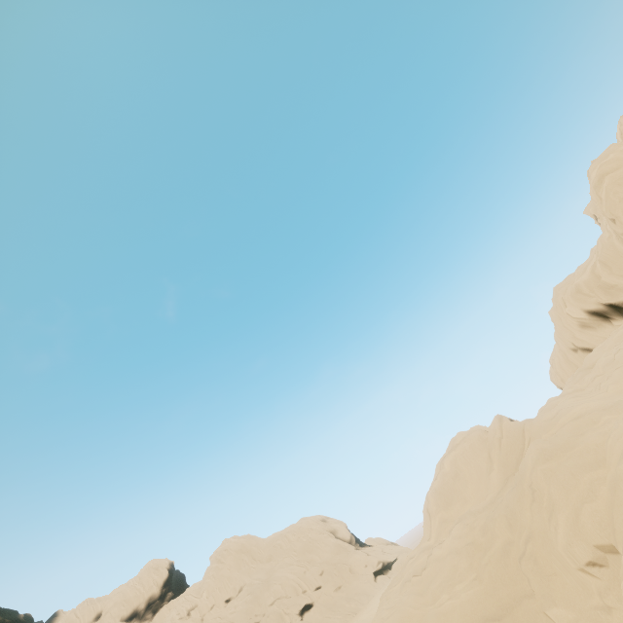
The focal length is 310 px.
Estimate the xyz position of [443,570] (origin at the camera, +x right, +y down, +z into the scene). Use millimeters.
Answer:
(7278, 14314, 17188)

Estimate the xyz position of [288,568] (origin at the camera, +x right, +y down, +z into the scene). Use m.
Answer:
(-4.66, 52.24, 63.44)

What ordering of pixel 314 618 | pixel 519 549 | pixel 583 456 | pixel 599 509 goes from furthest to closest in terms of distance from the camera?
pixel 314 618 > pixel 519 549 > pixel 583 456 > pixel 599 509

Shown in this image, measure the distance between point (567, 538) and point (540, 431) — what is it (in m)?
5.31

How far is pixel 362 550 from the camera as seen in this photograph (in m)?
63.1

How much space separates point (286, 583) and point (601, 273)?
2800 inches

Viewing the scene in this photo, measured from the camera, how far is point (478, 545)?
16.4 metres

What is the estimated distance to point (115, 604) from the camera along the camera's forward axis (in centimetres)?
7169

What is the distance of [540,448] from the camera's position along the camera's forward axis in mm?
14062

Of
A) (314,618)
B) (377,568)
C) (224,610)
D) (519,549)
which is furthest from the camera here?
(224,610)

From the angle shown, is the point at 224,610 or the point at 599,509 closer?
the point at 599,509

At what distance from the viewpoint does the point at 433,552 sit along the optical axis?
18.7 meters

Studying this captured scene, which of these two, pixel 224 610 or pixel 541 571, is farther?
pixel 224 610

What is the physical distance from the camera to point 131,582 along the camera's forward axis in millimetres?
77812

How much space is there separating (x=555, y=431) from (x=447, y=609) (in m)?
10.3

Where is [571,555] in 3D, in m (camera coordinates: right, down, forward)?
(9.70, 9.08, 11.60)

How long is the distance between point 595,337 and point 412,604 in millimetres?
25162

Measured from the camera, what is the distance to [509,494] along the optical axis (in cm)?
1500

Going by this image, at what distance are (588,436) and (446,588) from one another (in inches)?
426

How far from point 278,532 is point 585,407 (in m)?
78.1

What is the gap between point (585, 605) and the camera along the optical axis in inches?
445

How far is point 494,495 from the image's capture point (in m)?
17.6

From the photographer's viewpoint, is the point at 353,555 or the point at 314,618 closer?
the point at 314,618
